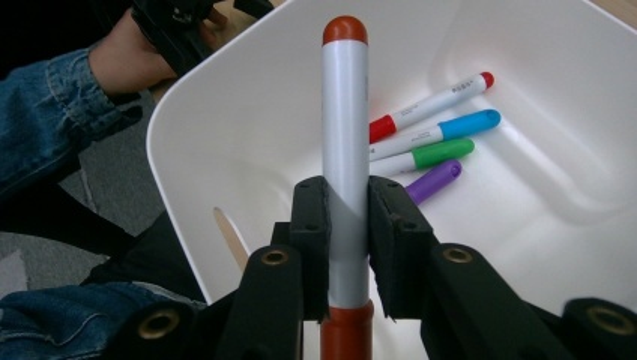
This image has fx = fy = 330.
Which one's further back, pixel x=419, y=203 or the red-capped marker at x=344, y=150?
Pixel x=419, y=203.

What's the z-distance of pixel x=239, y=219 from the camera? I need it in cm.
Roughly 21.0 centimetres.

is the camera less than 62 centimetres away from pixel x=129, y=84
Yes.

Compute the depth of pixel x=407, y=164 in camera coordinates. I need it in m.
Roughly 0.249 metres.

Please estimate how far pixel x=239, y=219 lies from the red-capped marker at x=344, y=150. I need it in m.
Roughly 0.133 metres.

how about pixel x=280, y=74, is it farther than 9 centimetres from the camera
Yes.

